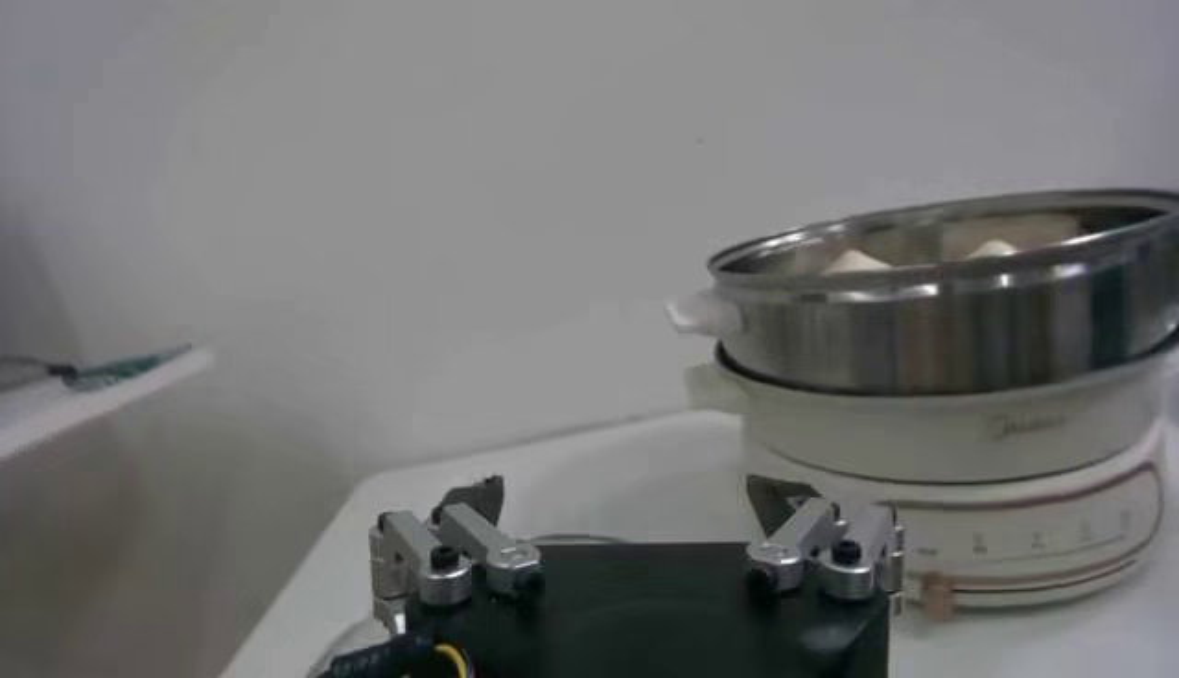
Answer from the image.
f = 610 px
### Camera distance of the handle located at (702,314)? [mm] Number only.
426

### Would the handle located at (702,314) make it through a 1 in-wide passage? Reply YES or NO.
NO

